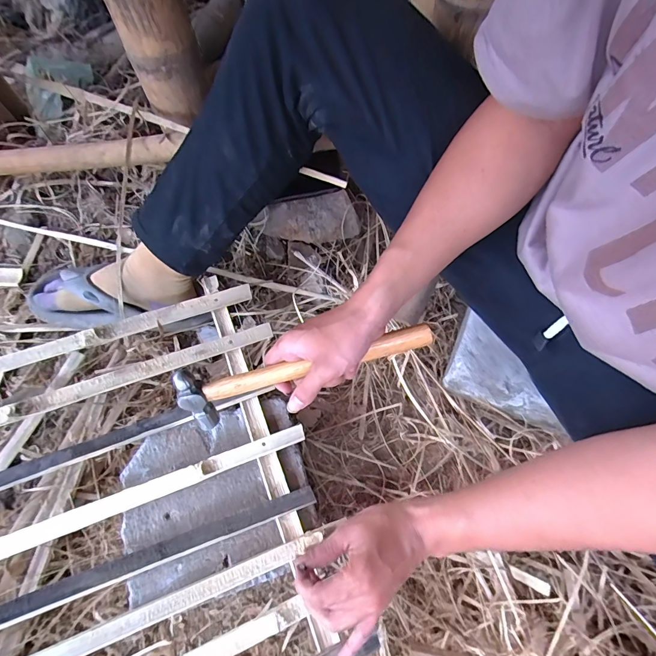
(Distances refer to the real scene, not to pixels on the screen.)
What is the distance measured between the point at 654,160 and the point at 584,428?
0.855ft

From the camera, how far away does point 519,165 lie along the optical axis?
0.31 metres

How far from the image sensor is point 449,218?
1.082ft

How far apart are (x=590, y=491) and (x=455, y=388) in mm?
268

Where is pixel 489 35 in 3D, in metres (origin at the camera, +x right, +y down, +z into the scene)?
(0.122, -0.220, 0.277)

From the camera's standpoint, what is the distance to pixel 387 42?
13.90 inches

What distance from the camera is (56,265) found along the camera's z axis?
2.169 feet

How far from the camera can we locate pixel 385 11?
0.35 m

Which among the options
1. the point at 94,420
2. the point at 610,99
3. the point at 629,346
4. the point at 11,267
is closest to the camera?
the point at 610,99

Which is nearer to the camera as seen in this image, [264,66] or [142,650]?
[264,66]

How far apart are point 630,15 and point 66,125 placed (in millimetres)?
829

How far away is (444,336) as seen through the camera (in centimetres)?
59.5

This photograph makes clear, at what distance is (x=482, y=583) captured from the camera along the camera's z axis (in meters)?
0.43

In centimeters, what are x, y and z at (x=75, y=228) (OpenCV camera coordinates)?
(-47.4, -18.7, 69.3)

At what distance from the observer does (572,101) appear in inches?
10.36

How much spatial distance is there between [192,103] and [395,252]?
0.49 m

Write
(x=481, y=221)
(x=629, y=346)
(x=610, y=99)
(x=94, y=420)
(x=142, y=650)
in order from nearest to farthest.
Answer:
1. (x=610, y=99)
2. (x=629, y=346)
3. (x=481, y=221)
4. (x=142, y=650)
5. (x=94, y=420)

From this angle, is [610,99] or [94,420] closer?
[610,99]

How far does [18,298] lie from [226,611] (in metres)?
0.57

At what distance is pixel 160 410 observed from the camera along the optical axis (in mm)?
521

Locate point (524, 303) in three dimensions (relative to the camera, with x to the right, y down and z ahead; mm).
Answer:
(202, -25, 378)

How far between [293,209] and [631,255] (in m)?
0.49
